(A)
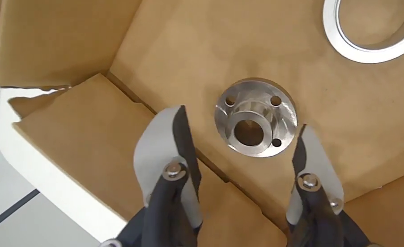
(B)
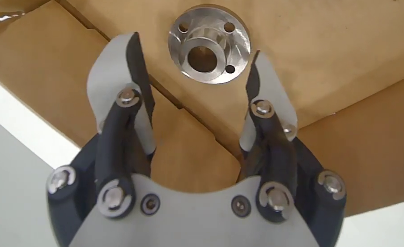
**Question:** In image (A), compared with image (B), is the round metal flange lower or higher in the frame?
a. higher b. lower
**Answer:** b

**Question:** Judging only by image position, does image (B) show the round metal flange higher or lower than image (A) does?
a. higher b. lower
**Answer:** a

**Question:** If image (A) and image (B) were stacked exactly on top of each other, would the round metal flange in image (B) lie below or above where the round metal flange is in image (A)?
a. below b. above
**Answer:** b

